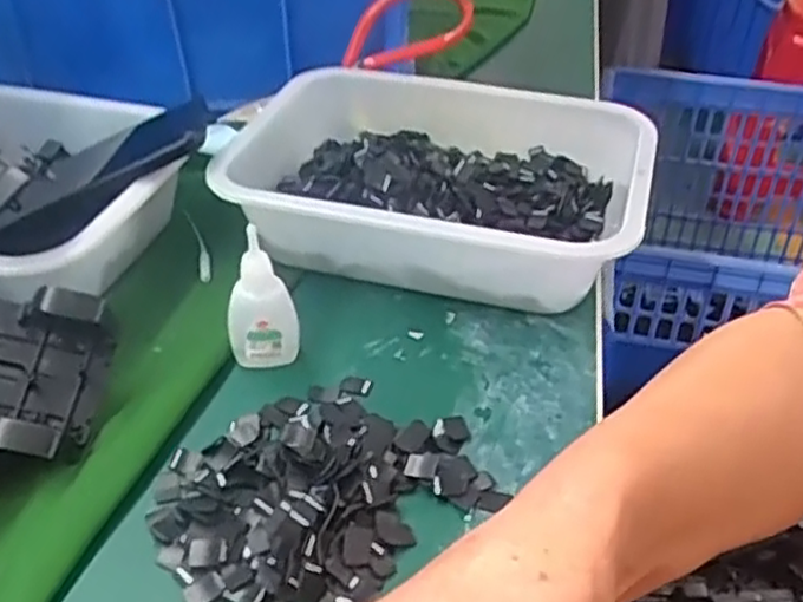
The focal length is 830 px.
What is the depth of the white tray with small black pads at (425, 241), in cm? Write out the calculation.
Edges: (212, 157), (646, 219)
Real size ≈ 28.0 cm
Size in the image = √((646 - 212)² + (219 - 157)²) = 438 px
Distance from the camera = focal length × real size / size in the image = 830 × 28.0 / 438 = 53.1 cm
